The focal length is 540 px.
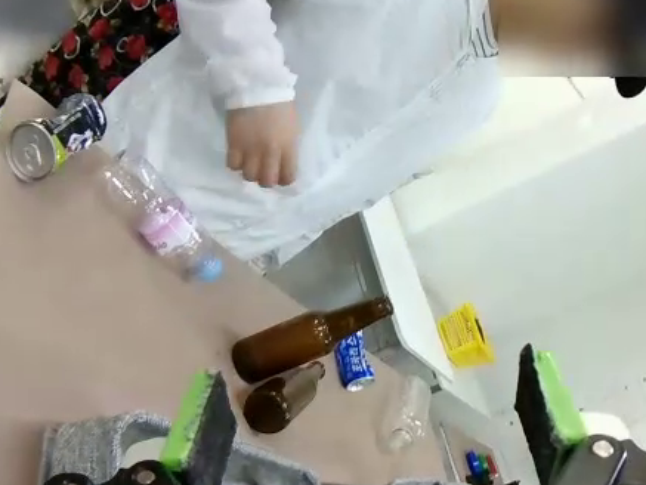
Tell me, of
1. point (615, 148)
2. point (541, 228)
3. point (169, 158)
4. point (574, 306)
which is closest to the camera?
point (169, 158)

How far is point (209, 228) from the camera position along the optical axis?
0.723 m

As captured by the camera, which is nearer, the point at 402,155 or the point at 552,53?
the point at 552,53

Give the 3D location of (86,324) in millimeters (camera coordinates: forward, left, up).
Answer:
(418, 199, -69)

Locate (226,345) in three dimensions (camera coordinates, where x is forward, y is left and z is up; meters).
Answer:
(0.609, 0.112, -0.119)

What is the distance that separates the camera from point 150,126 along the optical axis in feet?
2.059

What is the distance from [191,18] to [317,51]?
0.169 meters

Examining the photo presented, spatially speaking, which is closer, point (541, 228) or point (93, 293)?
point (93, 293)

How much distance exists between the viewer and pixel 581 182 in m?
2.525

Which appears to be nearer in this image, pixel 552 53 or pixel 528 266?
pixel 552 53

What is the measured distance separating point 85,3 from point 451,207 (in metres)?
2.001

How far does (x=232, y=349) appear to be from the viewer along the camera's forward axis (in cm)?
61.4

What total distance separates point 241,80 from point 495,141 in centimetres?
215.8

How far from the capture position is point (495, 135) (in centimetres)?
243.2

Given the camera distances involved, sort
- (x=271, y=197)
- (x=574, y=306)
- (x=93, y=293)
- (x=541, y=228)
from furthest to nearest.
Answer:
(x=574, y=306)
(x=541, y=228)
(x=271, y=197)
(x=93, y=293)

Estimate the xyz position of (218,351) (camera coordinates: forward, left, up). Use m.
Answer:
(0.587, 0.118, -0.122)

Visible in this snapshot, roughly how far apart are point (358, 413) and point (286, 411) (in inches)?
13.07

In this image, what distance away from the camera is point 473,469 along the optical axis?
226.0cm

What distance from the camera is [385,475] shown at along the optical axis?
84.6 cm

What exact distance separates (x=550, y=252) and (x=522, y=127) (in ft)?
2.994

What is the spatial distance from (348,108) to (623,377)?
3.474m

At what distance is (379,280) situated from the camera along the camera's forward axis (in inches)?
66.50

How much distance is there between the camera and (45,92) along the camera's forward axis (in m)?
1.076
